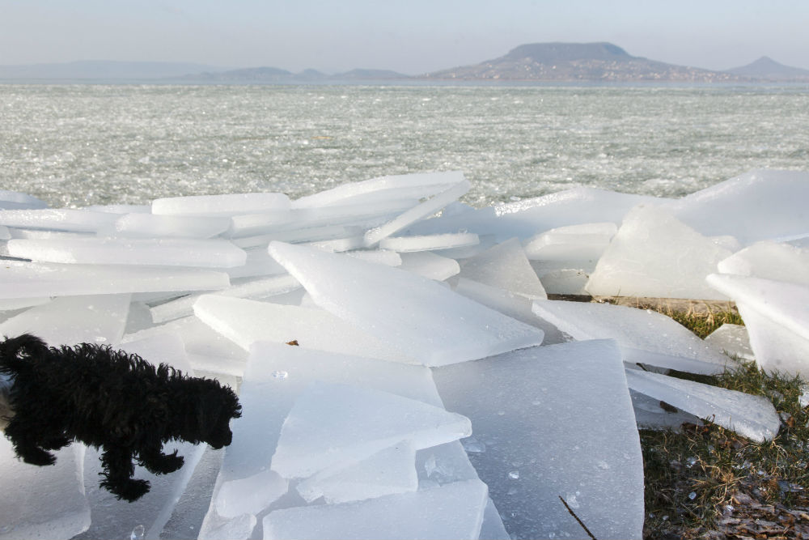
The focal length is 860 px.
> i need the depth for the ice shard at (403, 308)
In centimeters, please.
207 cm.
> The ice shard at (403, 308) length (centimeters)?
68 cm.
